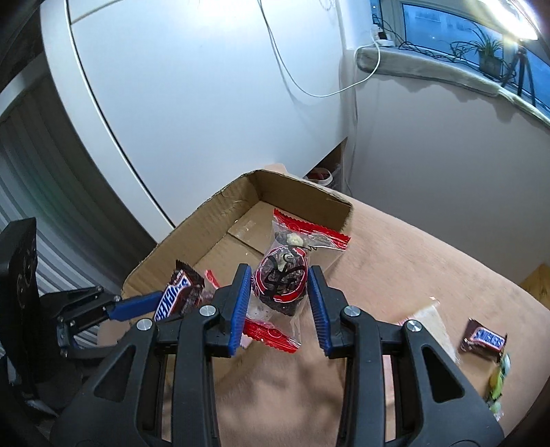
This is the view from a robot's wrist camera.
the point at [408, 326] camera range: 61 mm.
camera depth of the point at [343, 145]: 708 mm.
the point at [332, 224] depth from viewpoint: 260 mm.
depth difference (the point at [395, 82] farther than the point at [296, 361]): 253 mm.
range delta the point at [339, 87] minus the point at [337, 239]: 395 mm.
